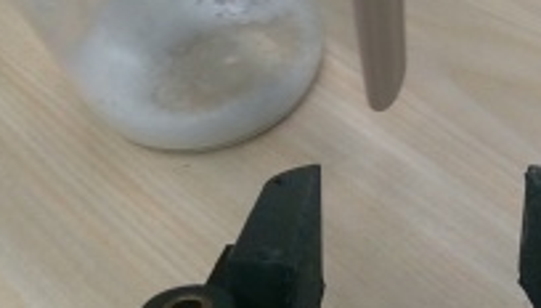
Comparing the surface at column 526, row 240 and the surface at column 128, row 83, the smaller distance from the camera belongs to the surface at column 526, row 240.
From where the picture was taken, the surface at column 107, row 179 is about 0.180 m away.
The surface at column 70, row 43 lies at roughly 0.151 m from the camera.
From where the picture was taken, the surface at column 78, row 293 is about 0.161 m away.
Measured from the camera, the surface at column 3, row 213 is 0.179 m away.
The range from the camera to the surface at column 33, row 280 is 0.166 m.
